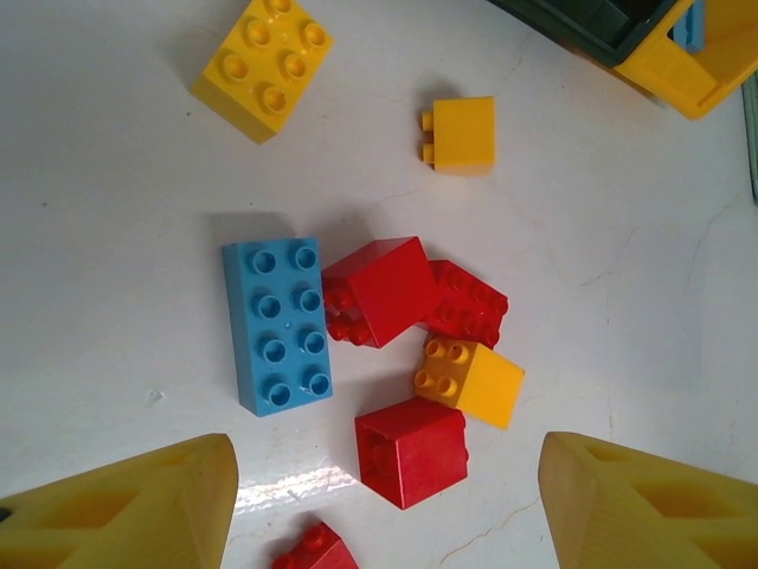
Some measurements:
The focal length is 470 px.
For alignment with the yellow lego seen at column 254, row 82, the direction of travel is left.
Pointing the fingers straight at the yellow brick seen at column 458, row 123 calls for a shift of three centimetres right and four centimetres up.
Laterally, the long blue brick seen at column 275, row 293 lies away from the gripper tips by four centimetres left.
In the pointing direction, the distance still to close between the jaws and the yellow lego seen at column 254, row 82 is eleven centimetres.
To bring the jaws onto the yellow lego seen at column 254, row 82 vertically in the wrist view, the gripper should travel seven centimetres up.
